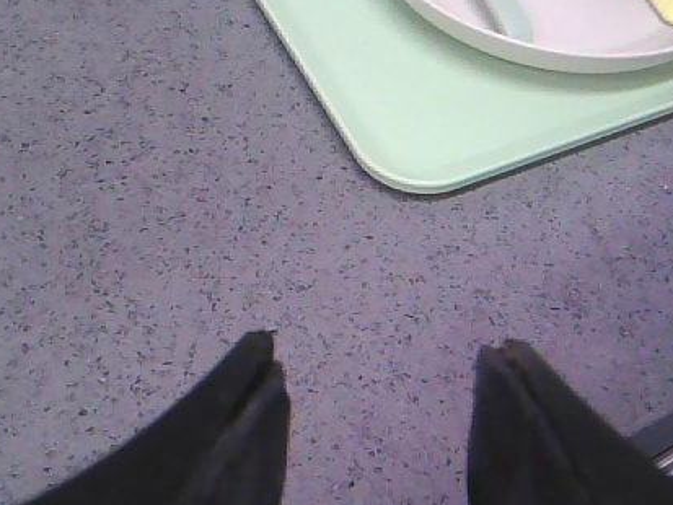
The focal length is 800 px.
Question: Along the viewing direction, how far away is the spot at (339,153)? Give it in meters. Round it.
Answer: Approx. 0.38 meters.

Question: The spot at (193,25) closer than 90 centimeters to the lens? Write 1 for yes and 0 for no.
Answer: 1

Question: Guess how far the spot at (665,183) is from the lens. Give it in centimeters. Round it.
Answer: Approx. 38 centimeters.

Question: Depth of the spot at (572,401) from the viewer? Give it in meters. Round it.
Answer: Approx. 0.09 meters.

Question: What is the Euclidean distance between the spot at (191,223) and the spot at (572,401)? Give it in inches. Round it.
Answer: Approx. 11 inches.

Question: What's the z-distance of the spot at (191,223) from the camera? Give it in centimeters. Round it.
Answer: Approx. 35 centimeters.

